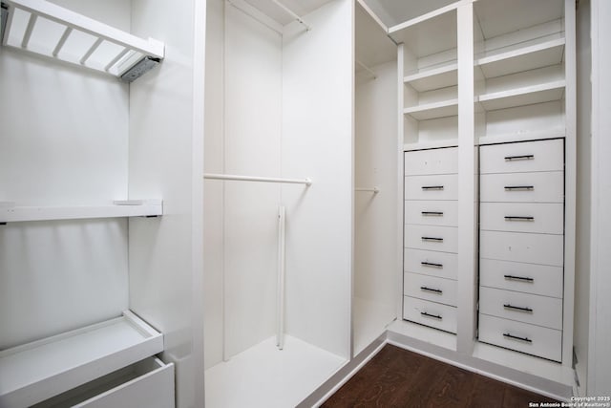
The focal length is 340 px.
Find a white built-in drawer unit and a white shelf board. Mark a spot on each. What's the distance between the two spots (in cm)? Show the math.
White built-in drawer unit: pixel (522, 246), depth ≈ 199.7 cm
White shelf board: pixel (522, 58), depth ≈ 204.2 cm
Gap in the image plane ≈ 113.3 cm
Depth gap = 204.2 - 199.7 = 4.5 cm
Total distance = √(gap in the image plane² + depth gap²) = √(113.3² + 4.5²) = 113.4 cm
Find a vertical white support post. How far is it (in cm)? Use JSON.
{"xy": [282, 277], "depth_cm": 207.1}
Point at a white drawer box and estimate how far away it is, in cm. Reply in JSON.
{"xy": [522, 157], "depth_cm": 199.4}
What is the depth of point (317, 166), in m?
2.021
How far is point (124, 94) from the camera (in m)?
1.556
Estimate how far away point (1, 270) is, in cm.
128.3
